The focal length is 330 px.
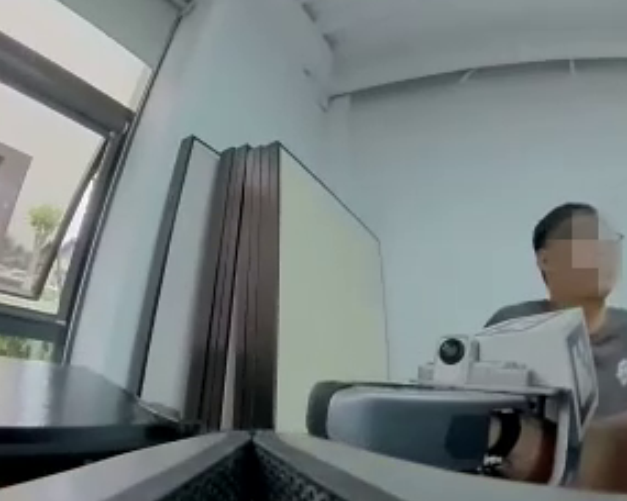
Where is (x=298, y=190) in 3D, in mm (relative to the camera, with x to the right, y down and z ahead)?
(-45, -188, 1026)

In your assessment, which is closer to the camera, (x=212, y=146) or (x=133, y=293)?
(x=133, y=293)

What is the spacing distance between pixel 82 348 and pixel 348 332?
35.17 inches

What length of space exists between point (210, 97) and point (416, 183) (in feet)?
3.493

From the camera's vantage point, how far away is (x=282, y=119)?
158.1 cm

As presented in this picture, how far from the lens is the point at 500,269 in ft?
4.573

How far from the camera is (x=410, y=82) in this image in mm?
1888

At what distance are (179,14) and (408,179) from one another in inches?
53.33

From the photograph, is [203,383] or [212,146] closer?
[203,383]

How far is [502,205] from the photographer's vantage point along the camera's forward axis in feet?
4.818

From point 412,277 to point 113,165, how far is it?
135.9 cm

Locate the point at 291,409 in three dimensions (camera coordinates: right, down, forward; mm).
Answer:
(-45, 391, 759)

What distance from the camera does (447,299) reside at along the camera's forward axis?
1451mm

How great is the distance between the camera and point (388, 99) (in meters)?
1.922

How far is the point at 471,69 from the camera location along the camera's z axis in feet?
5.523

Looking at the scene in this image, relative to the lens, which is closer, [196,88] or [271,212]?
[271,212]

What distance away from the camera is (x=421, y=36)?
172.4 centimetres

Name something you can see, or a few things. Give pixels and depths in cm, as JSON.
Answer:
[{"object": "fridge", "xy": [18, 431], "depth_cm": 22.3}]
